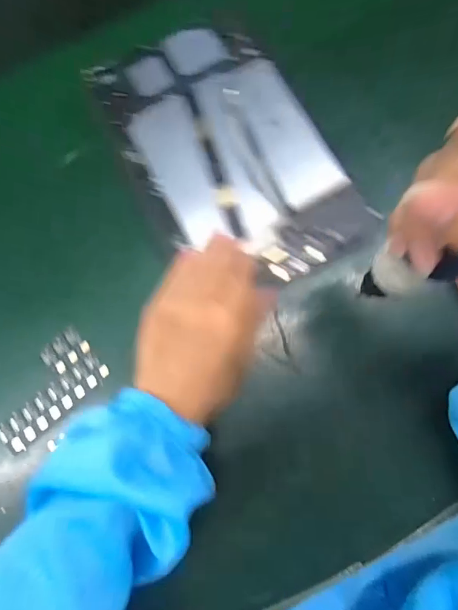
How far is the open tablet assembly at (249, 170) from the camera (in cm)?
32.6
